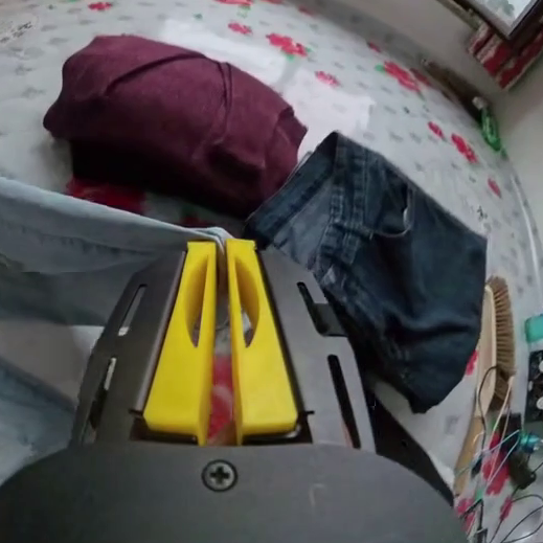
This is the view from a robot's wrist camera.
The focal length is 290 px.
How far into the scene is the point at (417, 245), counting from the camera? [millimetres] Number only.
366
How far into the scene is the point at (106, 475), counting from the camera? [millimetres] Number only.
42
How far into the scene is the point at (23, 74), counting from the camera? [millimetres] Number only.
366
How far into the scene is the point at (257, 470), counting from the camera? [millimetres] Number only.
49
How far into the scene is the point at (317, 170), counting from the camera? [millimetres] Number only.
378
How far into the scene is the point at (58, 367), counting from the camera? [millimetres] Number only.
279
